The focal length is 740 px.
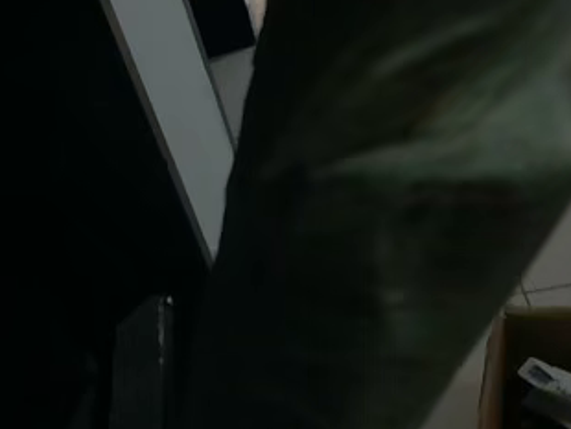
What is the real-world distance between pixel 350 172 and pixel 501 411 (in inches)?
33.89

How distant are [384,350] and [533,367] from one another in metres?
0.833

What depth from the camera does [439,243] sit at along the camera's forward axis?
1.93 inches

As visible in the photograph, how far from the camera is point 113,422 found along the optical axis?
2.92 inches

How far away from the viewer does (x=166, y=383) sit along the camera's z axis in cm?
8.0

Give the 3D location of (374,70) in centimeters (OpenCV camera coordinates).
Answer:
(0.5, -0.9, 4.6)

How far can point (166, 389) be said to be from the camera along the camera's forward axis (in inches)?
3.09

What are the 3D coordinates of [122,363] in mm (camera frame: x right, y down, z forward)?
(-19, 17, 82)

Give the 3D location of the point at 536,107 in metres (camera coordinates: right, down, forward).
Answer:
(0.015, -0.006, 0.046)

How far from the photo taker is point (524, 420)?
2.735ft

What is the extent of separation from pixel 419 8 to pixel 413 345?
0.023m

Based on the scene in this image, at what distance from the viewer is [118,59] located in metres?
0.580

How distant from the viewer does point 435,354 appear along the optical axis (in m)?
0.055

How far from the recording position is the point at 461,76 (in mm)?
46

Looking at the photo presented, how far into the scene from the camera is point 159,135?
650mm
